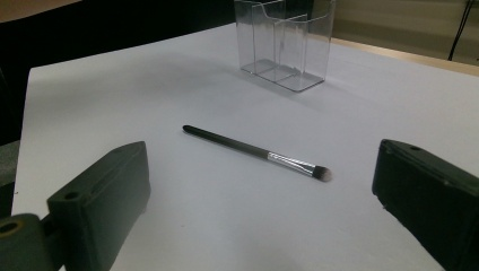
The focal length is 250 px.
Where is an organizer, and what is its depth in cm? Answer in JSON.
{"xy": [284, 26], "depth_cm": 28.2}
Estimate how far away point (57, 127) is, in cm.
29.2
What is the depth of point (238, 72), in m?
0.382
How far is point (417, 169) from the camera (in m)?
0.071
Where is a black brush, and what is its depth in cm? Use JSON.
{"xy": [316, 172], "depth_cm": 19.3}
